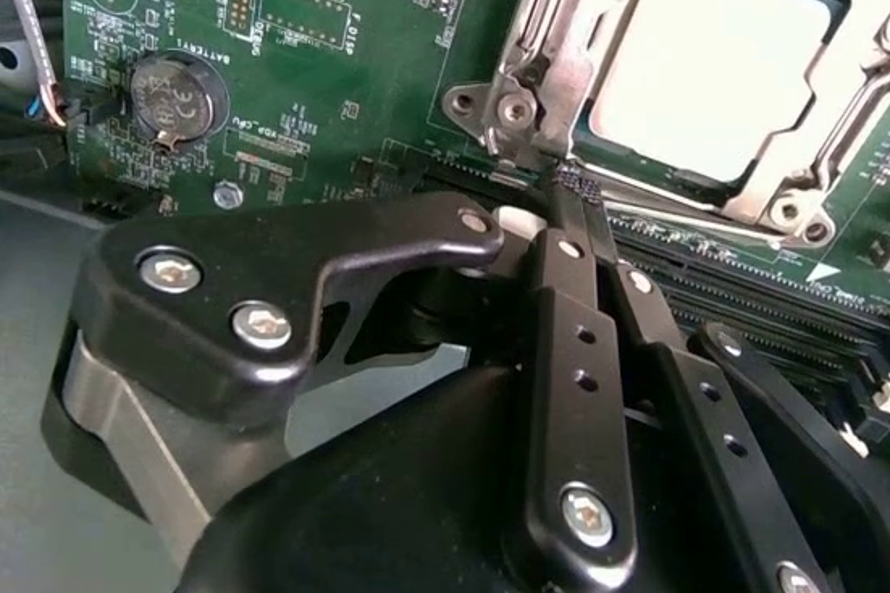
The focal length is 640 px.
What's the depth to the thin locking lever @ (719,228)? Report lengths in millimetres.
Its depth is about 161 millimetres.
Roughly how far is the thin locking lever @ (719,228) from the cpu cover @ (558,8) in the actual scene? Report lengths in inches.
Straight line: 2.7 inches.
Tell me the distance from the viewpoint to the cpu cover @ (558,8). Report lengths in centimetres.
Its depth is about 13.5 centimetres.
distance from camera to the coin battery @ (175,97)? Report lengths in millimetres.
The depth is 152 millimetres.
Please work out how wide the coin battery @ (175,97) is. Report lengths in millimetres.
I'd estimate 24 millimetres.
